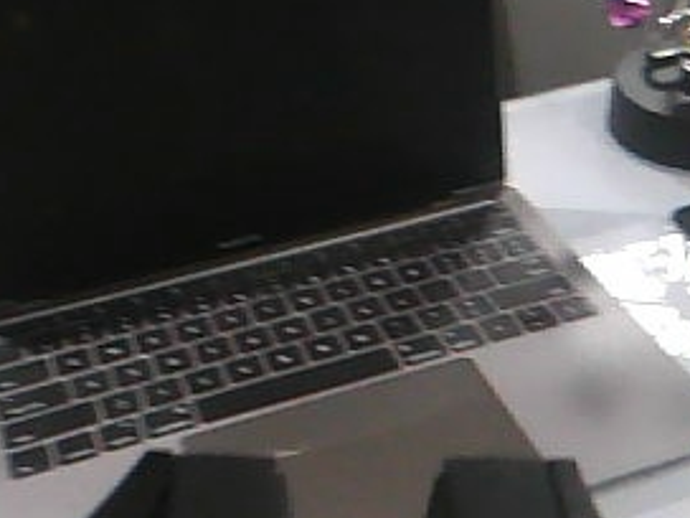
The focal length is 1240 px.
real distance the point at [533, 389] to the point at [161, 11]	24 cm.
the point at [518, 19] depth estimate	95 cm.
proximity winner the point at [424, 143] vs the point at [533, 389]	The point at [533, 389].
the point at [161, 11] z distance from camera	57 cm.
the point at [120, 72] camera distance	58 cm.
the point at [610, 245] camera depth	64 cm.
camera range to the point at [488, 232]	64 cm.
